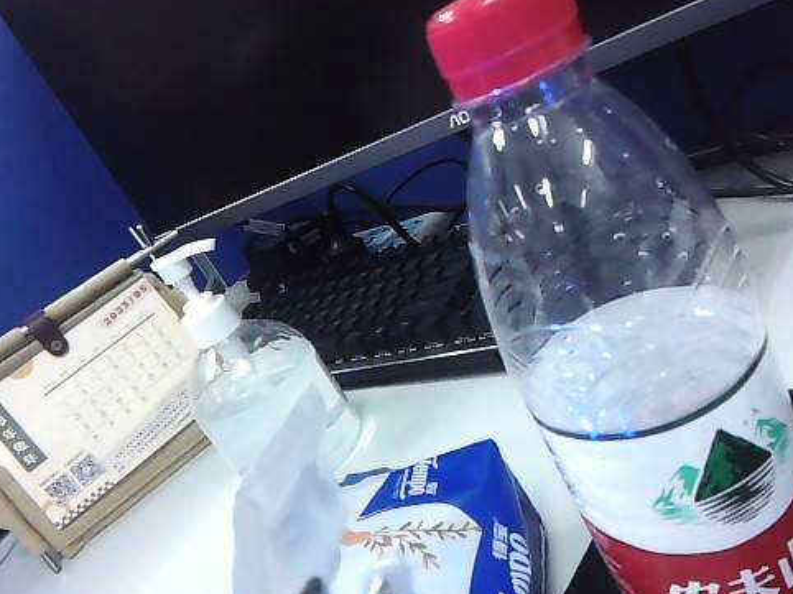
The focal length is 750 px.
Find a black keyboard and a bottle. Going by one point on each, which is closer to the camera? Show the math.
Black keyboard: at (395, 315), depth ≈ 53.2 cm
Bottle: at (629, 328), depth ≈ 16.2 cm
Depths: 16.2 < 53.2
Closer: bottle
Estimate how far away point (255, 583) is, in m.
0.253
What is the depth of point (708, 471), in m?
0.171
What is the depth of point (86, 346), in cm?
57.3
